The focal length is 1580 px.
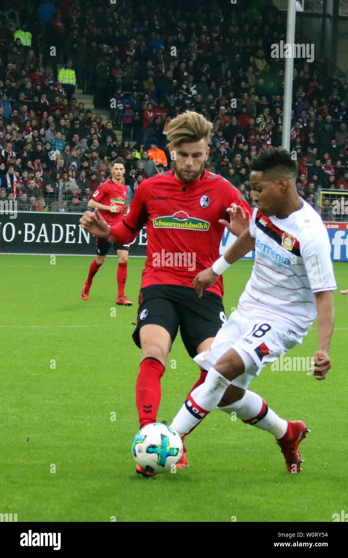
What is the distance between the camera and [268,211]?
8.68 m

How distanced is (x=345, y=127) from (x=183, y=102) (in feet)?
18.8

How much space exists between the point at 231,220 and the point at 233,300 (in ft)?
55.2

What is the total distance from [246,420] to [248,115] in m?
43.8

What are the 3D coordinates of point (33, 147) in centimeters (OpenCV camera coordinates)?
(-404, -380, 4562)

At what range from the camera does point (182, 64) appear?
53.2 meters

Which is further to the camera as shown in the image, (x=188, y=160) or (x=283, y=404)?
(x=283, y=404)

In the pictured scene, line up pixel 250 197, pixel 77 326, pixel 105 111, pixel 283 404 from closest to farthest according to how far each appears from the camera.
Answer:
pixel 283 404
pixel 77 326
pixel 250 197
pixel 105 111

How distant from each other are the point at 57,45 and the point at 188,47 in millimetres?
6137

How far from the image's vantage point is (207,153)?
994 cm

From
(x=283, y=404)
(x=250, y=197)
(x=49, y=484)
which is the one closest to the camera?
(x=49, y=484)

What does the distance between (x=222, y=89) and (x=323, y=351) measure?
47873mm

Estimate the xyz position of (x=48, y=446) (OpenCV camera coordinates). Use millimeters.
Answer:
(-796, 1064, 10023)

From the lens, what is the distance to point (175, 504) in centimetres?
779

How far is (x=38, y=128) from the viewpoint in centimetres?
4703

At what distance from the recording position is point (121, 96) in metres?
52.3

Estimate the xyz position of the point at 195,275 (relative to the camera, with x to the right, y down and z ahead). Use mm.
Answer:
(137, -19, 9891)

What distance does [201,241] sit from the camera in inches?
395

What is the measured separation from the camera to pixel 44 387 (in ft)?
44.2

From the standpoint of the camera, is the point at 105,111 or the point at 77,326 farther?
the point at 105,111

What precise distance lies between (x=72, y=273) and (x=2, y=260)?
5034 mm

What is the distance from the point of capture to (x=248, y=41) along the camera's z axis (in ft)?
195

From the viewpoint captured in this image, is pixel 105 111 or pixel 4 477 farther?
pixel 105 111
